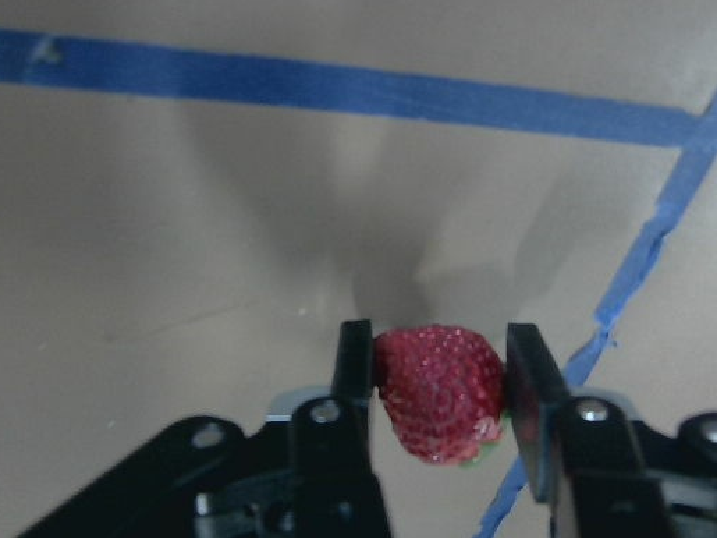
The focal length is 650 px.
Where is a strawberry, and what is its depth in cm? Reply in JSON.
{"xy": [436, 372], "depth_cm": 13.8}
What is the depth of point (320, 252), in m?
0.15
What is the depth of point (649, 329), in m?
0.19
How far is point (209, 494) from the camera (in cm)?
9.8
